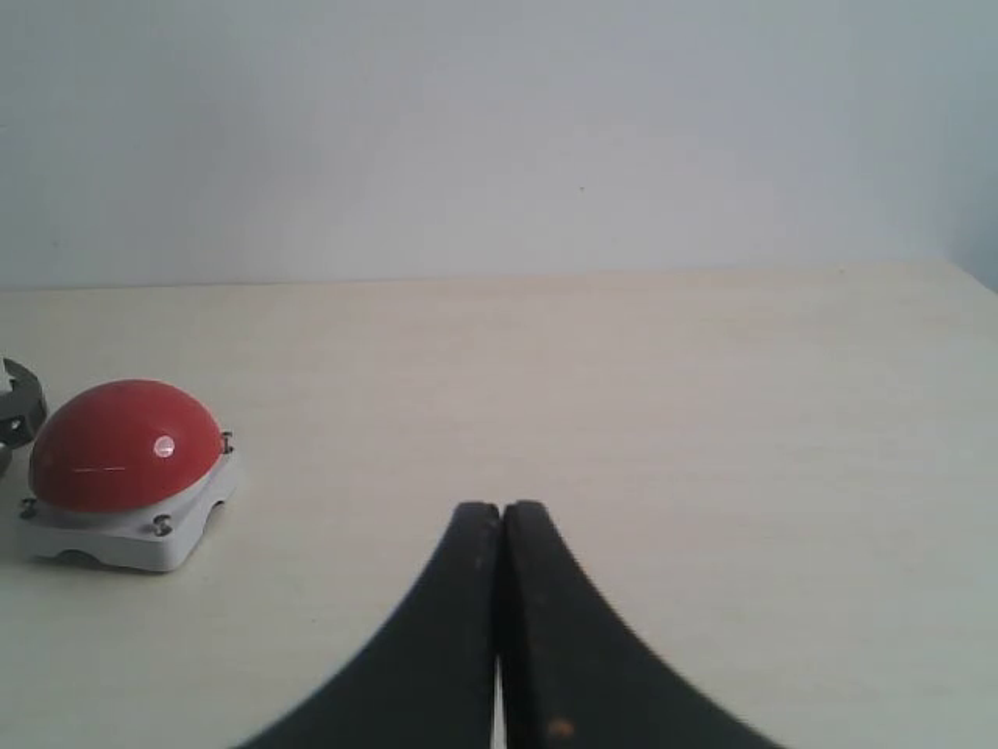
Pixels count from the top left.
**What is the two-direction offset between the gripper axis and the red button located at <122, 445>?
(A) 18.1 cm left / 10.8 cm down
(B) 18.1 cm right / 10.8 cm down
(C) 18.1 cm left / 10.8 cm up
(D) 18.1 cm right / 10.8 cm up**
(A) 18.1 cm left / 10.8 cm down

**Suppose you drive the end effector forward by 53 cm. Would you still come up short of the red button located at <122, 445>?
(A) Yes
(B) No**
(B) No

